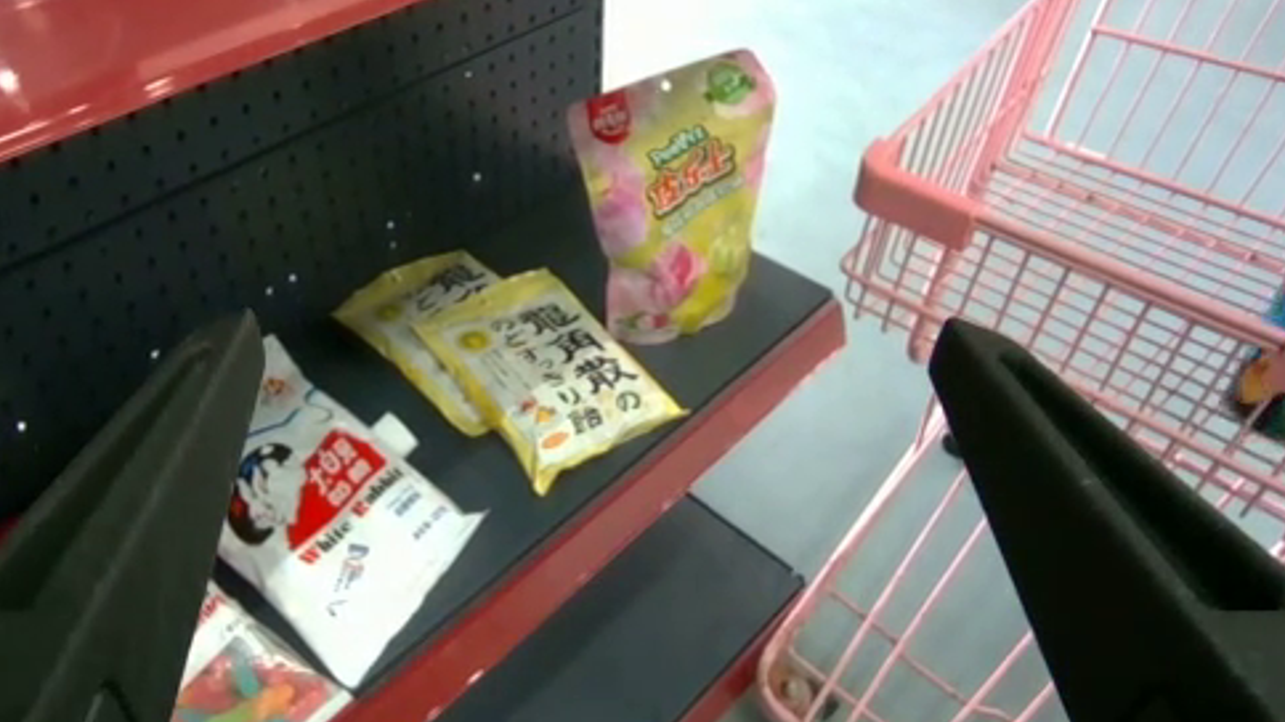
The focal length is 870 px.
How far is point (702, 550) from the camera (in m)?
0.979
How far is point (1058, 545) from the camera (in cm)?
10.1
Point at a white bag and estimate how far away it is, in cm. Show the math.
Position in the image: (346, 532)
Endpoints: (253, 579), (375, 439)
Size in the image = √((375 - 253)² + (579 - 439)²) = 186 px
Actual size ≈ 11.4 cm
Distance = focal length · actual size / size in the image = 870 · 11.4 / 186 = 53.3 cm
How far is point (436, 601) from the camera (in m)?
0.539
